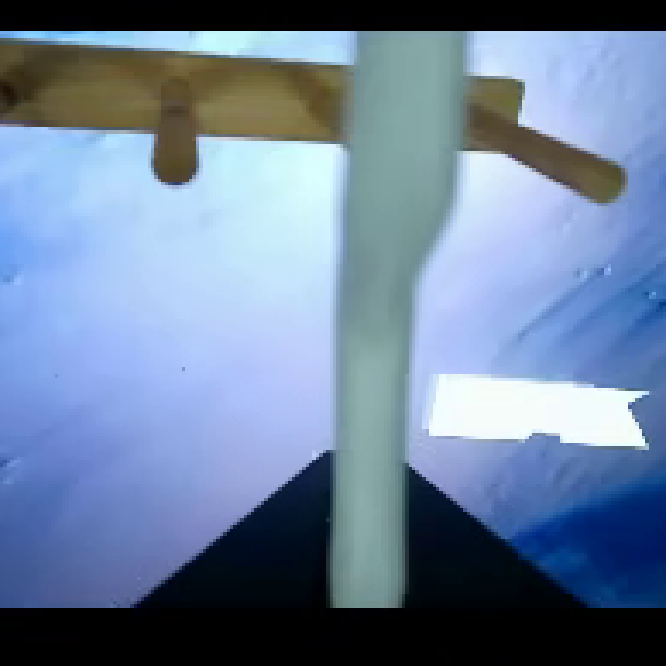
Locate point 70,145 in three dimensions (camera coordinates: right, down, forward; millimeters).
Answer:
(-73, -52, 231)

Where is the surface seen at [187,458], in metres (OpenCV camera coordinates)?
(-0.049, 0.042, 0.274)

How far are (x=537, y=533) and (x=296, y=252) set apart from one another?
14.4cm

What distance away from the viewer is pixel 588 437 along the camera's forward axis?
29.5cm

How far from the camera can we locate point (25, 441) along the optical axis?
0.26 meters

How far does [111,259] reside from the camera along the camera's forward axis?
0.24 meters

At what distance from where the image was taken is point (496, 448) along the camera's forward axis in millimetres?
291

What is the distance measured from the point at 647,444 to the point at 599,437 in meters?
0.02

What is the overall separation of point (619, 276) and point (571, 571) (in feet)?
0.39

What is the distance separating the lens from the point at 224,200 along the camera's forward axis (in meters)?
0.24

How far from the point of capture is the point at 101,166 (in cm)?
23.3

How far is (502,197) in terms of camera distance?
258 mm

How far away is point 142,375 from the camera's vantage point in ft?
0.85

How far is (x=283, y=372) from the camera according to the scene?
0.879ft

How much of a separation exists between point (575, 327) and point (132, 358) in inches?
5.77

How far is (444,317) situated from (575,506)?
0.310 feet

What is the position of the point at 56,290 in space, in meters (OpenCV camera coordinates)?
(-0.082, -0.013, 0.244)

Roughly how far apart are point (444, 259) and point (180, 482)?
115mm
